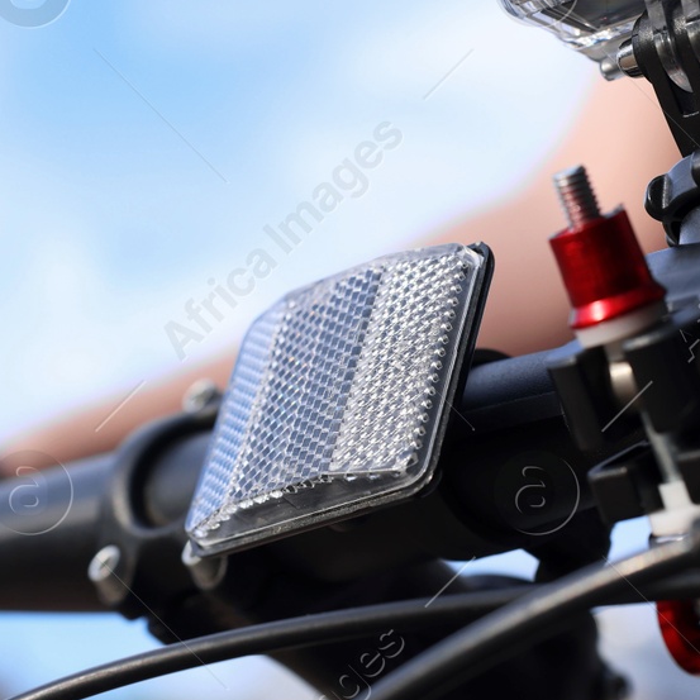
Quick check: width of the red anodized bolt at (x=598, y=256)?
1.1 cm
